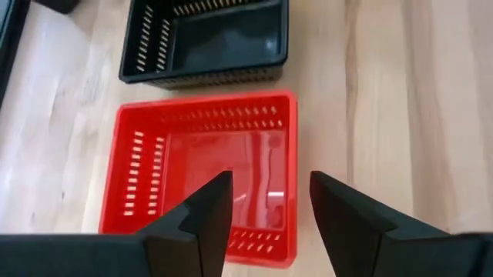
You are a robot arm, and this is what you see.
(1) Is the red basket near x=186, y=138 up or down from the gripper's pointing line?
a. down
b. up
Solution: a
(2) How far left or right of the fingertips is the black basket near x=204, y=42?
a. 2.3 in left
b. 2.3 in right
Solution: a
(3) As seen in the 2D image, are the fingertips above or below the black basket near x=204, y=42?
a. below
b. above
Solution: a
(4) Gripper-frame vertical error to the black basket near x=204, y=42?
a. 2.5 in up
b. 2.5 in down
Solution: a
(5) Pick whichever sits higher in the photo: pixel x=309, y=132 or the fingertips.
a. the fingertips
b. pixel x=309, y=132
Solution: b
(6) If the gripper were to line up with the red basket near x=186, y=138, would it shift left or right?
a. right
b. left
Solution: b
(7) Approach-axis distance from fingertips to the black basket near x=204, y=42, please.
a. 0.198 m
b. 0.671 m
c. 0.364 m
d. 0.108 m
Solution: a
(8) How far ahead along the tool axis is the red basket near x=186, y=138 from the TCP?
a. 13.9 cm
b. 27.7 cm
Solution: a
